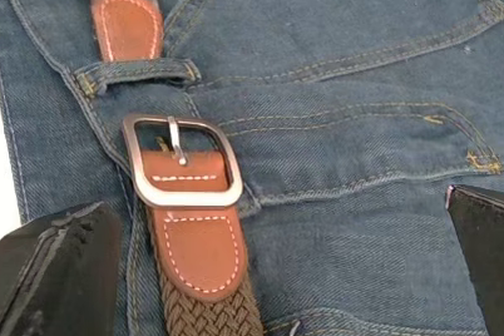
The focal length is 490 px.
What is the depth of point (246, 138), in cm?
18.5
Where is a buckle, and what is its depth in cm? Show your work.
Location: (157, 197)
Edge pixels: (131, 161), (236, 161)
Size in the image = 236 - 131 = 105 px
True size ~ 3.3 cm
Distance from the camera = focal length * true size / size in the image = 490 * 3.3 / 105 = 15.4 cm
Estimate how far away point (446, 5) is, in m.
0.265
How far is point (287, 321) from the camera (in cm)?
14.7
